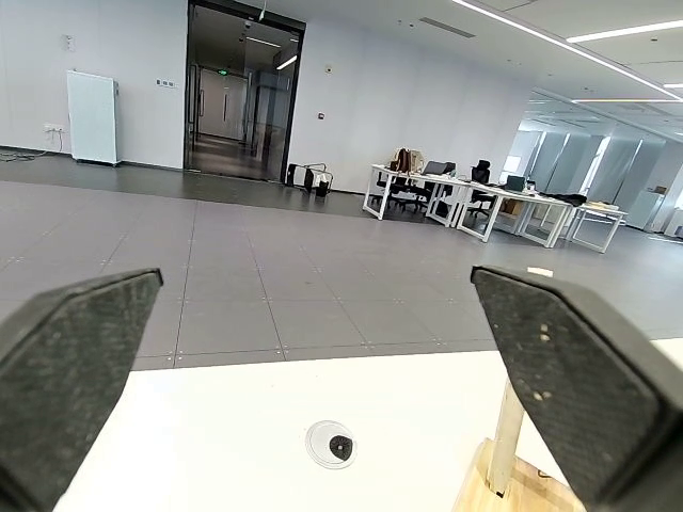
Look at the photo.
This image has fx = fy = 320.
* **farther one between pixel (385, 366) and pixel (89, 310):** pixel (385, 366)
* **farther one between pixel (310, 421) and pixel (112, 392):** pixel (310, 421)
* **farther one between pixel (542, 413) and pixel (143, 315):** pixel (143, 315)
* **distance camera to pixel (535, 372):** 0.070 meters
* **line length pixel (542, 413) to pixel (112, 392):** 0.096 meters
